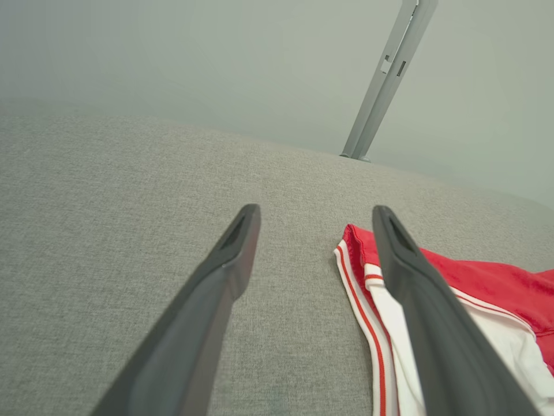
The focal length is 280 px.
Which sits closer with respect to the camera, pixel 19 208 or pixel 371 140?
pixel 19 208

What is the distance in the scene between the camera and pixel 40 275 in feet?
0.64

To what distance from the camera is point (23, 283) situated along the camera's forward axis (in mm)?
187

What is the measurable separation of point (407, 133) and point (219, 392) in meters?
0.76

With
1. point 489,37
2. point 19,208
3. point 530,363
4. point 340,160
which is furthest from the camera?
point 489,37

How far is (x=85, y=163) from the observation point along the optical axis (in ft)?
0.94

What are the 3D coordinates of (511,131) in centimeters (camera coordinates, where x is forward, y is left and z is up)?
(72.7, -67.2, 22.0)

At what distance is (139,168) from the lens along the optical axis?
297 millimetres

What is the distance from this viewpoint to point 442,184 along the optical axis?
0.47m

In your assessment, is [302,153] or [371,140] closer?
[302,153]

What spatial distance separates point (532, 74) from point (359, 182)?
2.205 feet

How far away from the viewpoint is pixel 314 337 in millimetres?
199

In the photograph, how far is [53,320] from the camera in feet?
0.58

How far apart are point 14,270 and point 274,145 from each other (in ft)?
1.05

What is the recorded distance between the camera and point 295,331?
200 mm

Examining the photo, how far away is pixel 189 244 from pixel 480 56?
0.78 m

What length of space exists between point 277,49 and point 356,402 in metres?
0.64

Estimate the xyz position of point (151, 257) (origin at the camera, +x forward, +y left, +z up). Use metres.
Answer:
(0.220, 0.093, -0.037)

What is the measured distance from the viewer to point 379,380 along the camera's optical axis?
7.06 inches

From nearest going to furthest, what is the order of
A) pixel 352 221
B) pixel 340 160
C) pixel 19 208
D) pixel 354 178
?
pixel 19 208 < pixel 352 221 < pixel 354 178 < pixel 340 160

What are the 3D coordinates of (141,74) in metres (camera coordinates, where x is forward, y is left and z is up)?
(0.633, 0.298, 0.295)

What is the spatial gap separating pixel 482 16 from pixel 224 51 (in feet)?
1.91

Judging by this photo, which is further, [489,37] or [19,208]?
[489,37]
